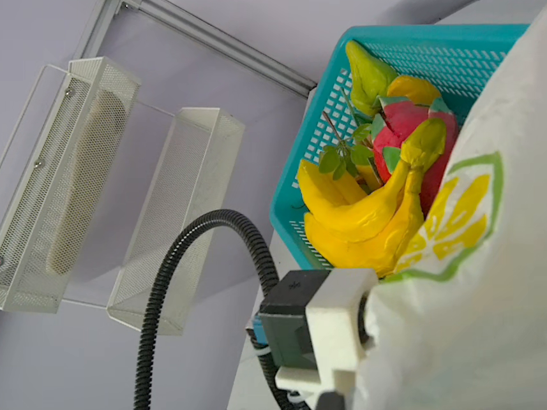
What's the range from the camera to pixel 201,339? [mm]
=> 825 mm
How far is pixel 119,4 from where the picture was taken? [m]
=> 0.765 m
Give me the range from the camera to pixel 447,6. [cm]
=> 53.5 cm
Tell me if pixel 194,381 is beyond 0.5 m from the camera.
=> Yes
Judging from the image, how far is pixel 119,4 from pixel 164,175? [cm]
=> 28.7 cm
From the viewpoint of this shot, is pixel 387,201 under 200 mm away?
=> No
